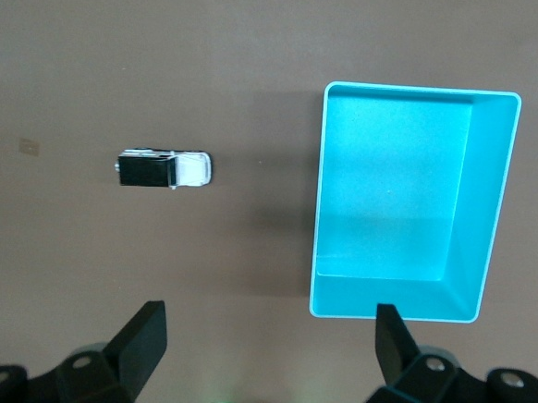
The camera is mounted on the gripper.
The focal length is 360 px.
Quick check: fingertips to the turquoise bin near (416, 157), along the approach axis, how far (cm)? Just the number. 39.0
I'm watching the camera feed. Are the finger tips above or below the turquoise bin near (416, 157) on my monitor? below
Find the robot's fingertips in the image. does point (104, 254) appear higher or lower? higher
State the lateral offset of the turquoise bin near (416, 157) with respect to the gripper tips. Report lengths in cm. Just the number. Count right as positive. +19.6
